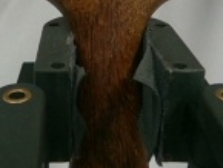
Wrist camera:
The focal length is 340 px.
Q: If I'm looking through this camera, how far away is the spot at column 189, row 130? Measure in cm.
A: 8.2 cm.
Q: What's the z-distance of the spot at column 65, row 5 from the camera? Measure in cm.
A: 9.3 cm.
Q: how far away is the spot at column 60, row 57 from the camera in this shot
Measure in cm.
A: 8.3 cm.
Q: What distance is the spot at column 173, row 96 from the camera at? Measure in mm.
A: 79 mm.
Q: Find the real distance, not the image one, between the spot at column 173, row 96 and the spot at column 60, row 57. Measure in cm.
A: 2.9 cm.
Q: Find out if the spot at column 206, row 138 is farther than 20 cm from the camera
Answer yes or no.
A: No.
